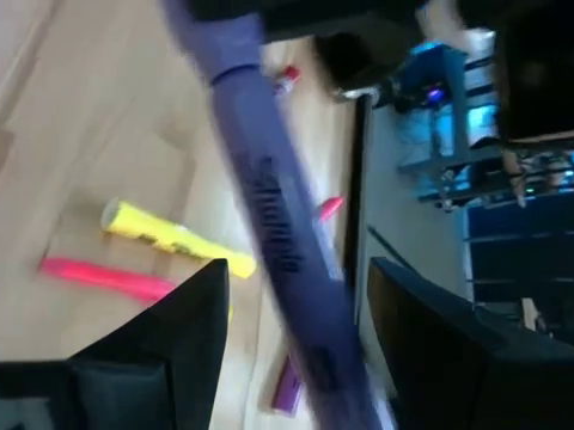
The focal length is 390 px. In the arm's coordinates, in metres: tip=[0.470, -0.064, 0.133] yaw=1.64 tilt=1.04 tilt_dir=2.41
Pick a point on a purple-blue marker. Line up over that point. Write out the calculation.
Purple-blue marker: pixel (221, 42)
Spot straight below the gripper: (69, 297)
Gap right in the image ≈ -0.044 m (as if seen from straight overhead; perspective puts the point's pixel right of the landing spot)
Gap up in the image ≈ 0.046 m
Image right, in the arm's axes = (cos(yaw), sin(yaw)) = (cos(1.64), sin(1.64)) = (-0.069, 0.998)
Image up, in the arm's axes = (-sin(yaw), cos(yaw)) = (-0.998, -0.069)
Move = gap right × image right + gap up × image up = -0.044 × (-0.069, 0.998) + 0.046 × (-0.998, -0.069) = (-0.043, -0.047) m
Goal = tip + move = (0.470, -0.064) + (-0.043, -0.047) = (0.427, -0.111) m
Length of the move = √((-0.043)² + (-0.047)²) = 0.064 m
Lined up already (within 0.02 m)? 0.064 ≥ 0.02, so no
